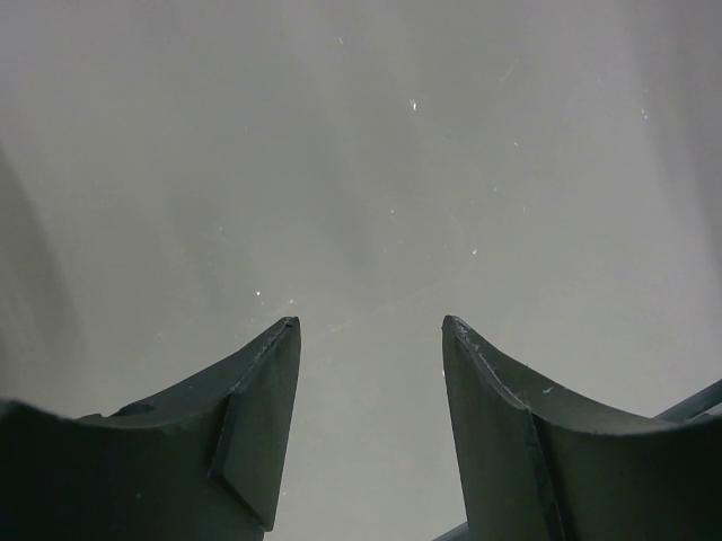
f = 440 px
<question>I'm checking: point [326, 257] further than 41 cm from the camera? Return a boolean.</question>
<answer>false</answer>
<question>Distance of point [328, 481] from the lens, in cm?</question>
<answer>About 30.3 cm from the camera.</answer>
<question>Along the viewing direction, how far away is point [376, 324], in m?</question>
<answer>Estimated at 0.296 m.</answer>
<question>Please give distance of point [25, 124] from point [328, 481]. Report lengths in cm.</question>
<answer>approx 28.3 cm</answer>
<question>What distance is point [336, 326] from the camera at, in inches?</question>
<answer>Approximately 11.4 in.</answer>
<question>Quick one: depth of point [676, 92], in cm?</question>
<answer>Estimated at 32.9 cm.</answer>
